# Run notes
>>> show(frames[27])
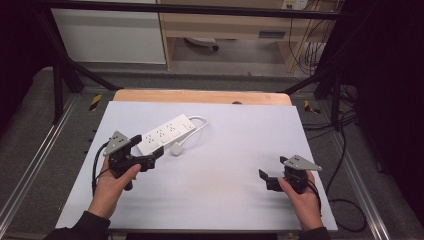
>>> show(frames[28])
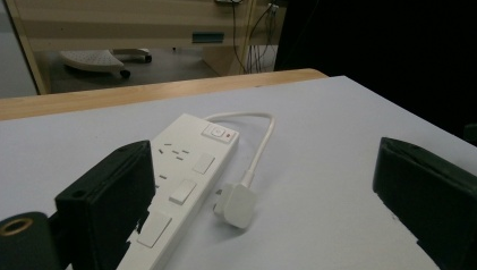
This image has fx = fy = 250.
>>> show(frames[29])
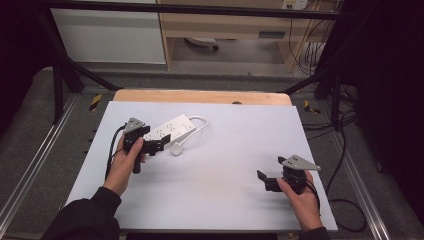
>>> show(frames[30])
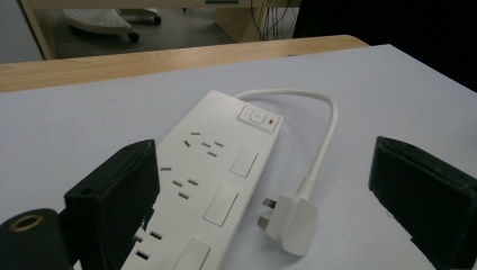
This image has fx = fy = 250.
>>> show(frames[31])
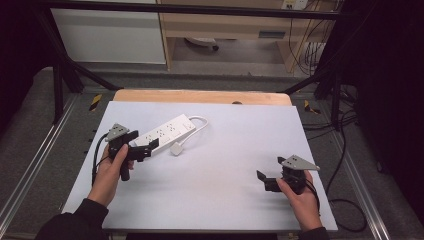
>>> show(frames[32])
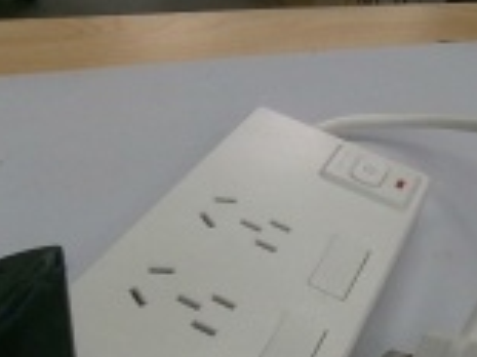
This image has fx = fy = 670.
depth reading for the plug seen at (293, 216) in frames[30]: 0.158m
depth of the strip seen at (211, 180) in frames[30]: 0.183m
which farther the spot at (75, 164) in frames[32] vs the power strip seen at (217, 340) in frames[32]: the spot at (75, 164) in frames[32]
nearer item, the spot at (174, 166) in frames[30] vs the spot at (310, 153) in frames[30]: the spot at (174, 166) in frames[30]
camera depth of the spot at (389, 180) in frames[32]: 0.276m
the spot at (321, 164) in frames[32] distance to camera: 0.279m
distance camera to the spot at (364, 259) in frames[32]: 0.237m
